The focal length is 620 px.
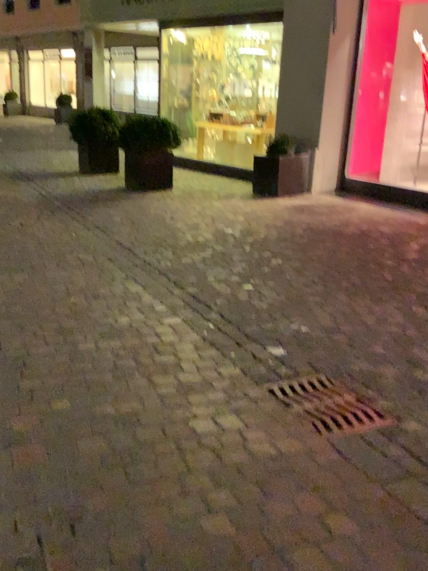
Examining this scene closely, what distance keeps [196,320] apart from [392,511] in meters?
1.82

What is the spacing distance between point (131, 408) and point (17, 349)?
80 centimetres

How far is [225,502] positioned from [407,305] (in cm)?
241

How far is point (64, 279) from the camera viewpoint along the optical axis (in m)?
4.19

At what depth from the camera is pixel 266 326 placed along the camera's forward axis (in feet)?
12.0

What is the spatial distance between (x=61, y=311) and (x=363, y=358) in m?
1.72

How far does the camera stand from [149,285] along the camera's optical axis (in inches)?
166

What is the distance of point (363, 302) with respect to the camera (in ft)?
13.4

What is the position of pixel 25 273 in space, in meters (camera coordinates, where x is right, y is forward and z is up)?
(-1.29, 4.25, 0.08)

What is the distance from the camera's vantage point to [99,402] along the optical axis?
2.64 metres

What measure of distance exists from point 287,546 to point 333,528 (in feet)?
0.61

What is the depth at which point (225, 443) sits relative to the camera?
95.1 inches

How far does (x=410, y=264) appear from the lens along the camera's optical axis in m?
4.94

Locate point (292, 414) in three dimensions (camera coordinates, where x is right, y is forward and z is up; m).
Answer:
(0.34, 2.69, -0.55)

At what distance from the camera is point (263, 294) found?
4187 millimetres

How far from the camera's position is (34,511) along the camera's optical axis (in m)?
1.93

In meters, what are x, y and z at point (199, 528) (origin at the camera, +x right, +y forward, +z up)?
(-0.05, 1.92, -0.74)
